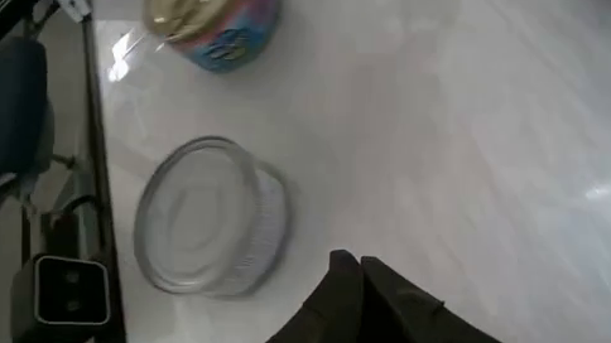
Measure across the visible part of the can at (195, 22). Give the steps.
Physical size ≈ 8.8 cm
Endpoints: (145, 22), (275, 22)
Size in the image = 275 - 145 = 130 px
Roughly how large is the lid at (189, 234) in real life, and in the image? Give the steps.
Physical size ≈ 8.1 cm
Endpoints: (173, 291), (218, 137)
Size in the image = √((218 - 173)² + (291 - 137)²) = 160 px
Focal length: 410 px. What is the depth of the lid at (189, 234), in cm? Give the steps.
Distance from the camera = focal length × physical size / size in the image = 410 × 8.1 / 160 = 20.8 cm
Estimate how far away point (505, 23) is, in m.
0.197
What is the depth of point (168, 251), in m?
0.210
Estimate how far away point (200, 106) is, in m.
0.289
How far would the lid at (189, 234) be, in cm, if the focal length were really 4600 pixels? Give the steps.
Distance from the camera = focal length × physical size / size in the image = 4600 × 8.1 / 160 = 232.9 cm
